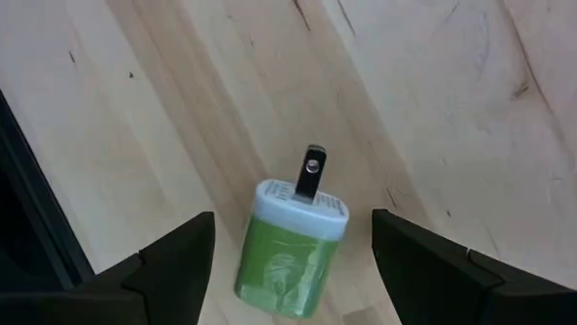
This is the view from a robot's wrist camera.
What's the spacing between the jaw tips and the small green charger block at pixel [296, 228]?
1.8 cm

